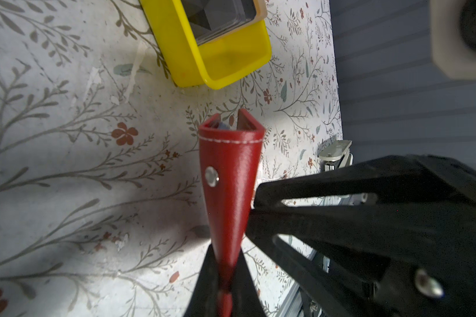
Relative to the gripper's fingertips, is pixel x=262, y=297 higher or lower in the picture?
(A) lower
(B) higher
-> A
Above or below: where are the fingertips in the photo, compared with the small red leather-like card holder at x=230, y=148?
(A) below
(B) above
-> A
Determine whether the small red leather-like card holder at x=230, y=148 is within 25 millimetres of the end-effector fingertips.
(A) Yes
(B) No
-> B
